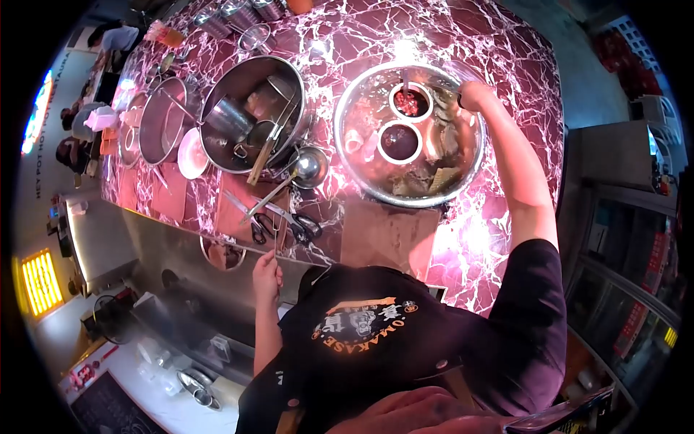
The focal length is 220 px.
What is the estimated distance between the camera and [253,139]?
0.643 meters

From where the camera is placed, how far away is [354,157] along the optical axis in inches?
23.64

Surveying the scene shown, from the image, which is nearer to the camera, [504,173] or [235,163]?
[504,173]

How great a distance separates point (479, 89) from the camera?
34.3 cm

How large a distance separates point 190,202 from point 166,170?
0.212 metres

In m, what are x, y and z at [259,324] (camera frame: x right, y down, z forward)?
(-0.219, 0.238, 0.444)

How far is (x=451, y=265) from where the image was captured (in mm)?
631

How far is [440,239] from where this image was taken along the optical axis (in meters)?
0.618

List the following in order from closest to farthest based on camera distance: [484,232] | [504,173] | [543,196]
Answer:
[543,196] < [504,173] < [484,232]

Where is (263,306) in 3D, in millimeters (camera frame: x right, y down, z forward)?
(-208, 195, 456)

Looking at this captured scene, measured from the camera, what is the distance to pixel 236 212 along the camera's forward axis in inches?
25.99

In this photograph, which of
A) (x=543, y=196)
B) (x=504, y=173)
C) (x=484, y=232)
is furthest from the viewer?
(x=484, y=232)

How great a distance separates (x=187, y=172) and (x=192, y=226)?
21.6 cm

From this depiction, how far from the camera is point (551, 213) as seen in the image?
0.251m

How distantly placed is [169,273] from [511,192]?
98.50 inches

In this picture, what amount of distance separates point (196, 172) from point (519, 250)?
86.4 centimetres

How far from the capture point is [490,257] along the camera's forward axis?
2.017ft

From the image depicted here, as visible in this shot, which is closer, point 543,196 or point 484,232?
point 543,196

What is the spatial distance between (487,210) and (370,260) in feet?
1.294

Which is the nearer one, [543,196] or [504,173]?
[543,196]

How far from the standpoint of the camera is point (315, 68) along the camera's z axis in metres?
0.555

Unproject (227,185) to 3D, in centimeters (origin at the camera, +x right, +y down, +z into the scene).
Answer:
(-41.8, -12.2, 64.6)

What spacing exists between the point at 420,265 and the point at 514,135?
0.449m
